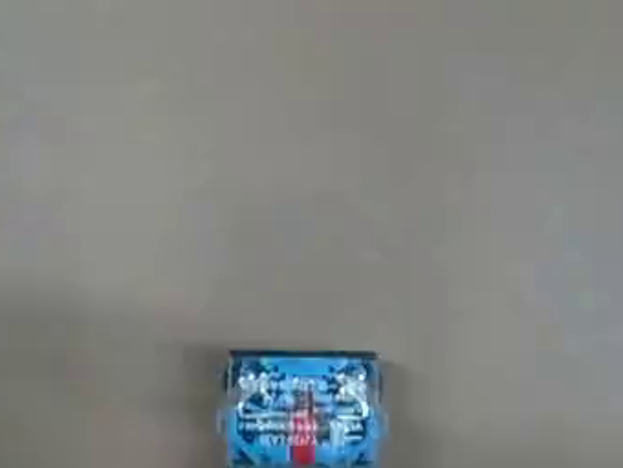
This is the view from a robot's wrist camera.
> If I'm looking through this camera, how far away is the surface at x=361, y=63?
I'd estimate 7.4 inches.
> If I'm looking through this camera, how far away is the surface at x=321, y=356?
I'd estimate 6.4 inches.
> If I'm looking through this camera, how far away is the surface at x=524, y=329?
I'd estimate 7.2 inches.
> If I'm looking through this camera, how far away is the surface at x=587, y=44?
I'd estimate 7.5 inches.
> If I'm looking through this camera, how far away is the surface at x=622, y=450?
I'd estimate 7.1 inches.
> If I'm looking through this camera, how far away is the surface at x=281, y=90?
I'd estimate 7.4 inches.
